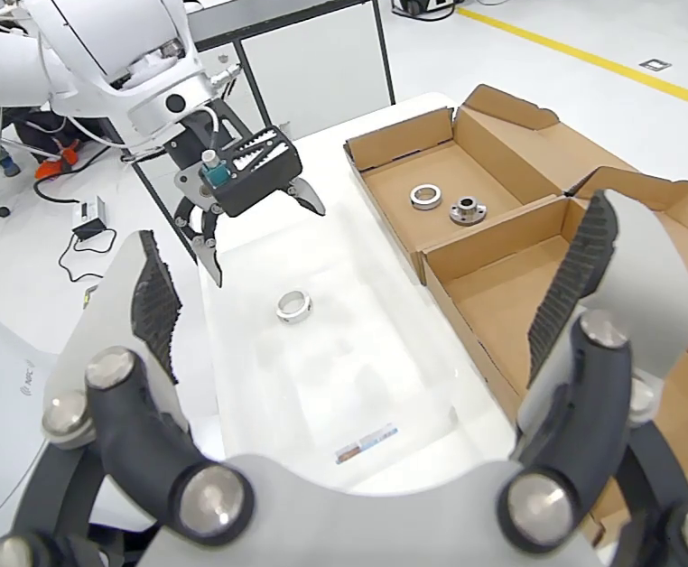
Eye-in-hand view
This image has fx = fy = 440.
How far is it from the spot at pixel <362, 351> over to the spot at pixel <77, 287> (meters)? Leave out the unit.
1.75
In terms of distance to the camera, which is greater: the spot at pixel <362, 351> or the spot at pixel <40, 163>?
spot at pixel <40, 163>
How far off is the spot at pixel <77, 287> from whoever took this picture (meters)? Leave out the unit.
1.88
